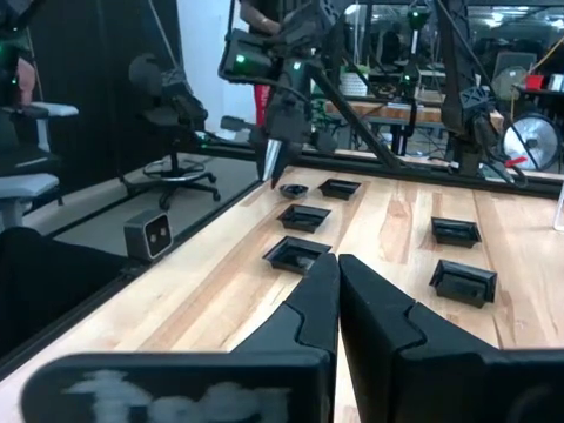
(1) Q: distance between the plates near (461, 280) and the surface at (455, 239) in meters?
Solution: 0.11
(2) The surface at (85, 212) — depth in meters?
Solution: 3.04
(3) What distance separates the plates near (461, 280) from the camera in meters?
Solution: 0.39
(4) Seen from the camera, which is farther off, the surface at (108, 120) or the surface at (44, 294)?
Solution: surface at (108, 120)
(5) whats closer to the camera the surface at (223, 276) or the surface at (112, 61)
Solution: surface at (223, 276)
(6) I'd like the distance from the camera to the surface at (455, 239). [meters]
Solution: 0.49
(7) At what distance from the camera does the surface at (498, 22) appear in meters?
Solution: 3.27
